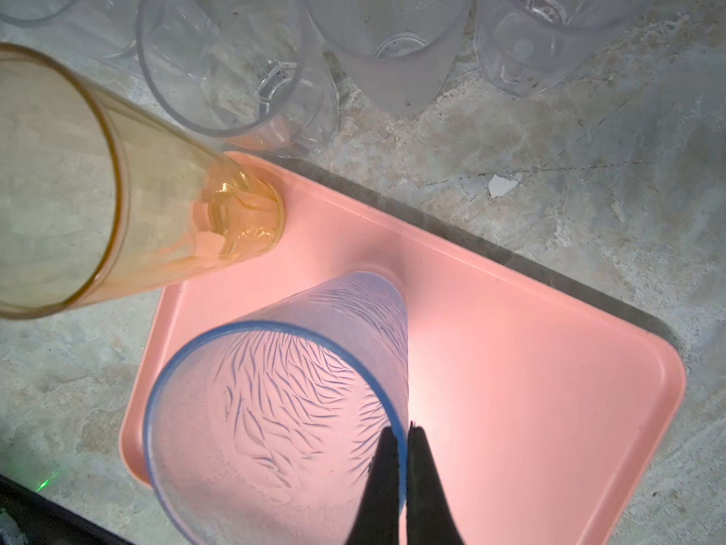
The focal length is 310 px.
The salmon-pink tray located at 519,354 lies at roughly 22cm from the camera.
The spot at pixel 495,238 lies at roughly 22cm from the camera.
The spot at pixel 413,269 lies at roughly 23cm from the camera.
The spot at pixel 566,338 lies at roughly 21cm from the camera.
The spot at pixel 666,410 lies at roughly 20cm from the camera.
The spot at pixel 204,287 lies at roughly 26cm from the camera.
